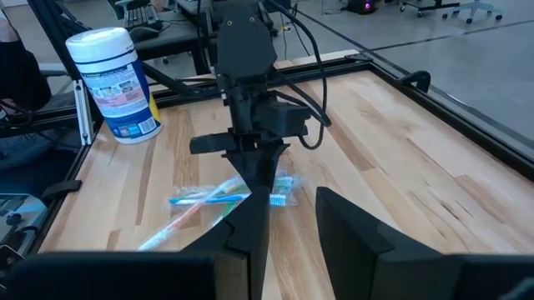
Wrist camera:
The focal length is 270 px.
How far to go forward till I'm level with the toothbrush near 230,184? About 273 mm.
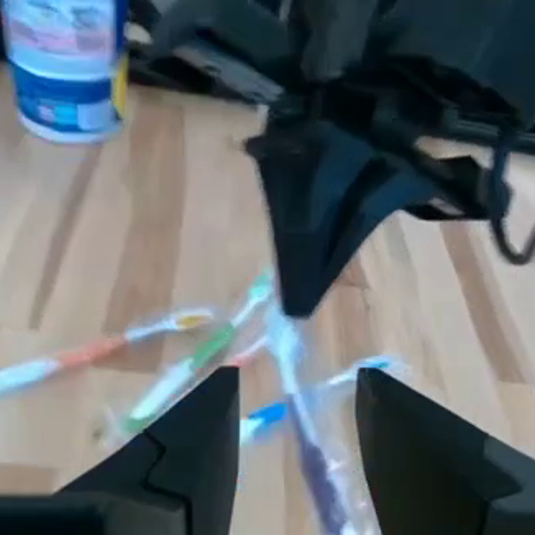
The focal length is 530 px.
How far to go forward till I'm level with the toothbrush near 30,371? About 220 mm.
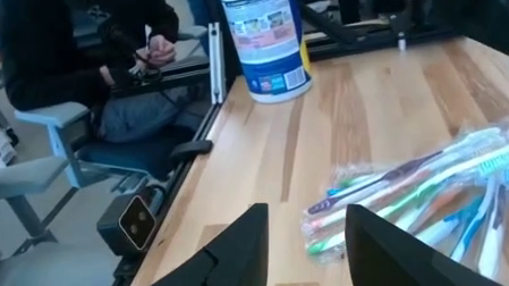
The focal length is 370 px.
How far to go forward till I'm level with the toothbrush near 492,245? About 129 mm.
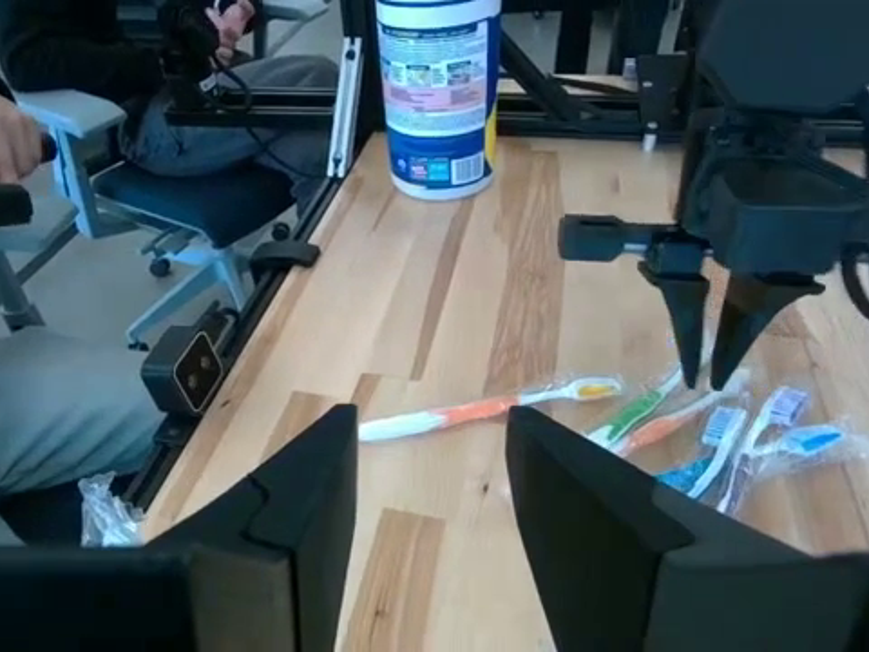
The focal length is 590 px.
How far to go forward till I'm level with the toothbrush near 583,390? About 257 mm.
